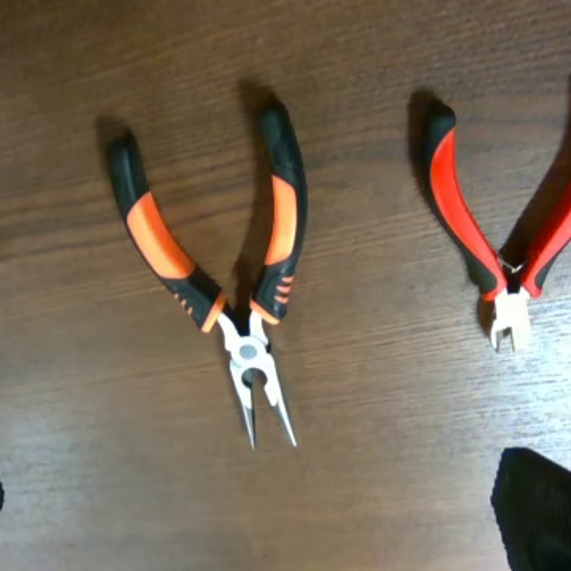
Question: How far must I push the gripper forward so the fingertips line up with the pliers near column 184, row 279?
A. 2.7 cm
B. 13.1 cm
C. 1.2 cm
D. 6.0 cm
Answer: B

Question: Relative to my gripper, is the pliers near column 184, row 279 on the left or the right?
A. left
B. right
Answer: A

